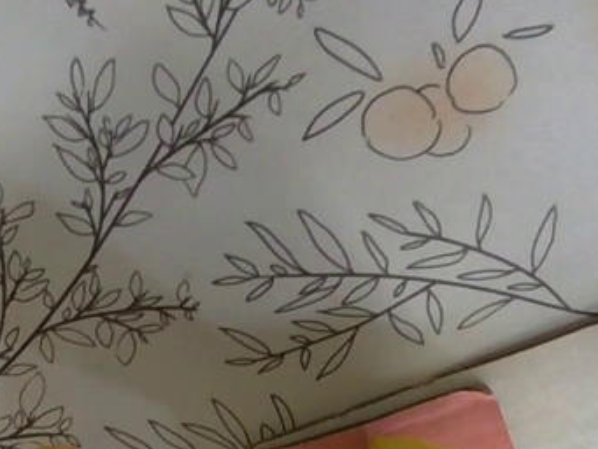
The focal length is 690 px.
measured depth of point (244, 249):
8.9 cm
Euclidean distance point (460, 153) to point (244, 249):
2.9 cm
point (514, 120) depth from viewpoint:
8.7 cm
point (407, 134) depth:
8.6 cm
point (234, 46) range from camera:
8.2 cm
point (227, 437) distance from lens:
9.7 cm
